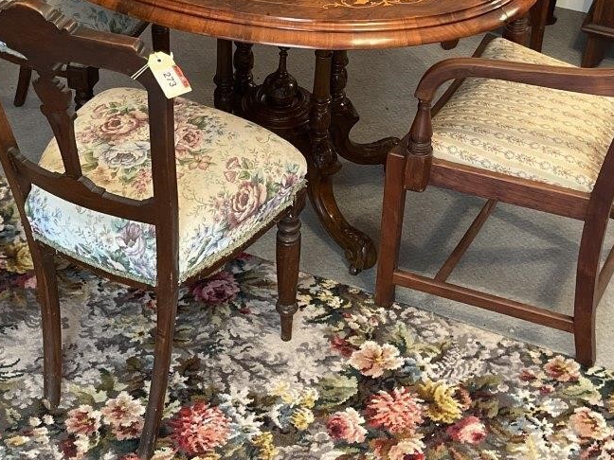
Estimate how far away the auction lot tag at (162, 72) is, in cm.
134.7
